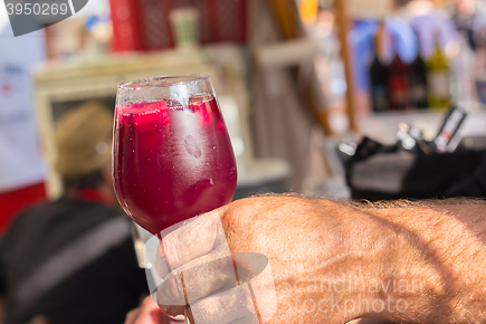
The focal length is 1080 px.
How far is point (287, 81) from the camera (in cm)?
297.2
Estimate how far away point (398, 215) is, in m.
0.793
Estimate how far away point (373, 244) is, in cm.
77.2
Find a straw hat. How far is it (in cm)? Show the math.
Location: (84, 140)
Edge pixels: (70, 177), (96, 102)
Size in pixels = √((96 - 70)² + (177 - 102)²) = 79 px
Physical size ≈ 15.2 cm
Distance from the camera = focal length · physical size / size in pixels = 1080 · 15.2 / 79 = 207.8 cm
